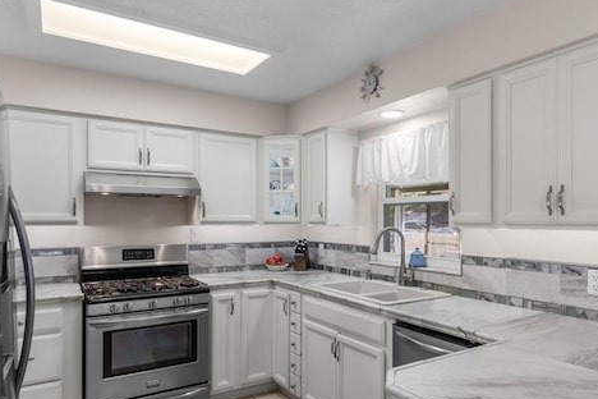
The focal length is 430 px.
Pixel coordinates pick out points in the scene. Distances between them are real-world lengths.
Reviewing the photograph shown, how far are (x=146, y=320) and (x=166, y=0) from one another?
1983 mm

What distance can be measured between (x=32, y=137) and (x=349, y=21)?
2339 mm

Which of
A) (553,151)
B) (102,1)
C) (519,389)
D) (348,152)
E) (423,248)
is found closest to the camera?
(519,389)

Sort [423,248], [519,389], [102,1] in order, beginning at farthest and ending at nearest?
[423,248] > [102,1] > [519,389]

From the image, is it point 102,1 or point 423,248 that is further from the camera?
point 423,248

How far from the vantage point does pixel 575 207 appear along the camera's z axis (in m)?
1.78

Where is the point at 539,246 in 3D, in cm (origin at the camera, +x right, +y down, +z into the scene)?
(129, 25, 219)

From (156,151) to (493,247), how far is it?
2.66m

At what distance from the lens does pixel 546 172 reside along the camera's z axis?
191 cm

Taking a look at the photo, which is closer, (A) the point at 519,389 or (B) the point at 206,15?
(A) the point at 519,389

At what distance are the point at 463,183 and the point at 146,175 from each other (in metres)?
2.43

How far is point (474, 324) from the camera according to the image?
1903 mm

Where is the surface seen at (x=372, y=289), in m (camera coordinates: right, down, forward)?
(0.57, 0.69, 3.26)

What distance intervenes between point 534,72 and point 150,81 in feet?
9.41

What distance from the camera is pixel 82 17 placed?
9.33 ft

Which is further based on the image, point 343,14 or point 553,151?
point 343,14

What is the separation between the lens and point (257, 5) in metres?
2.36

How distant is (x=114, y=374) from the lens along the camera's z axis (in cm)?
292

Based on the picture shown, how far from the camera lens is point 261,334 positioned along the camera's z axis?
3482 mm

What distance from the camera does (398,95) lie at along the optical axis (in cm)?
284

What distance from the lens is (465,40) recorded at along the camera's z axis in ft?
7.77

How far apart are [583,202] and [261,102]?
3.05 metres

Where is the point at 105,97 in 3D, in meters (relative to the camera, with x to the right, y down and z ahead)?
(-1.45, -0.76, 3.51)
